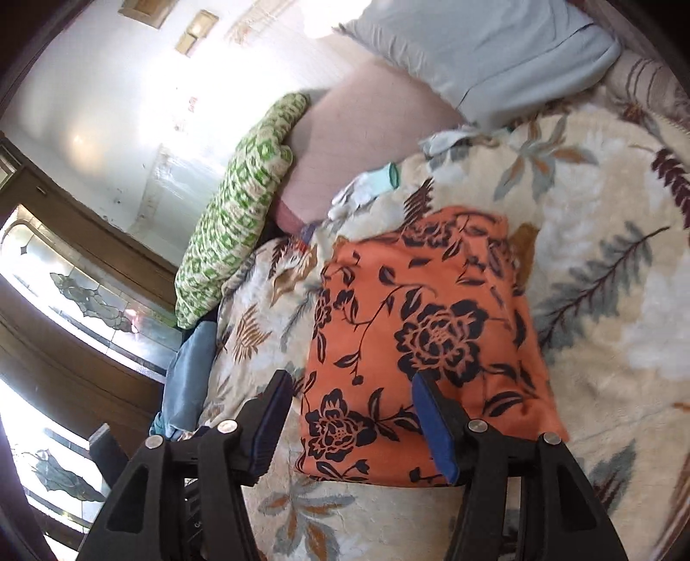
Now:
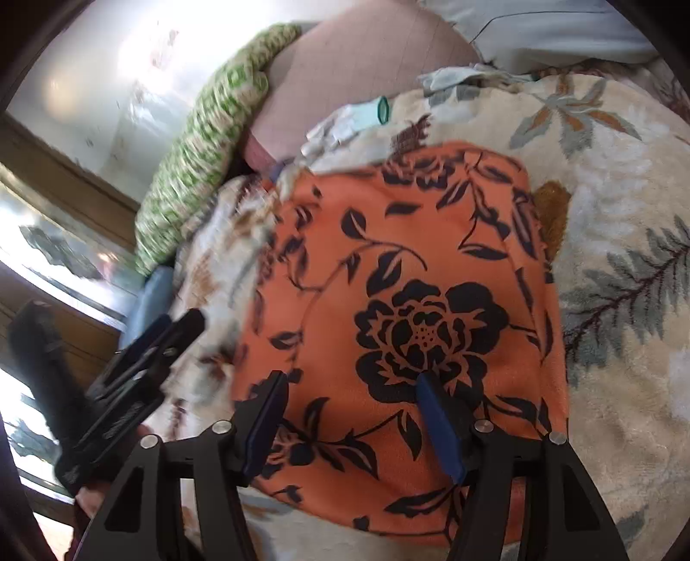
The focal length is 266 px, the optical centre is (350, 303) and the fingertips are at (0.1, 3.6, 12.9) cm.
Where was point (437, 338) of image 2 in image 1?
[447, 334]
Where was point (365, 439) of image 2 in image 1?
[409, 409]
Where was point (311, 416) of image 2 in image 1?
[373, 403]
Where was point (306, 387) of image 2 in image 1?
[367, 385]
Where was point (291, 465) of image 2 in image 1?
[359, 446]
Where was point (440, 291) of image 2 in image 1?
[446, 306]
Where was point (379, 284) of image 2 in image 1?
[408, 311]
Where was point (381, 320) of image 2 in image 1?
[411, 334]
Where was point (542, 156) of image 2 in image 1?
[518, 202]
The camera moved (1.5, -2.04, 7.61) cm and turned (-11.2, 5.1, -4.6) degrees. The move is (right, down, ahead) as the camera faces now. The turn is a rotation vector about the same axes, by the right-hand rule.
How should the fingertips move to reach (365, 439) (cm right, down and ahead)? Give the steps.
In image 1: (409, 409)
Lens distortion: small
Without the rotation = (409, 409) rotated by (11.2, -5.1, 4.6) degrees = (376, 355)
Parallax in y = 355 - 439 = -84 px
Pixels from centre = 355 - 303 = 52 px
Depth = (focal length * move down - pixels from centre * move ahead) / parallax = (266 * (-2.04) - 52 * 7.61) / (-84) = (-542.64 - 395.72) / (-84) = -938.36 / (-84) = 11.2 cm
Right of the camera ~ 0.7 cm
Down from the camera ~ 6.3 cm
Offset = (right, down, depth) - fingertips = (0.7, 6.3, 11.2) - (0.1, 3.6, 12.9) = (0.6, 2.7, -1.7) cm
Between the fingers? no
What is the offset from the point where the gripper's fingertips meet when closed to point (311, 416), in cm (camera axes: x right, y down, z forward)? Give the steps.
In image 1: (373, 403)
Lens distortion: small
Without the rotation = (373, 403) rotated by (11.2, -5.1, 4.6) degrees = (343, 347)
Parallax in y = 347 - 416 = -69 px
Pixels from centre = 347 - 303 = 44 px
Depth = (focal length * move down - pixels from centre * move ahead) / parallax = (266 * (-2.04) - 44 * 7.61) / (-69) = (-542.64 - 334.84) / (-69) = -877.48 / (-69) = 12.7 cm
Right of the camera ~ -2.0 cm
Down from the camera ~ 5.8 cm
Offset = (right, down, depth) - fingertips = (-2.0, 5.8, 12.7) - (0.1, 3.6, 12.9) = (-2.1, 2.2, -0.2) cm
Between the fingers? no
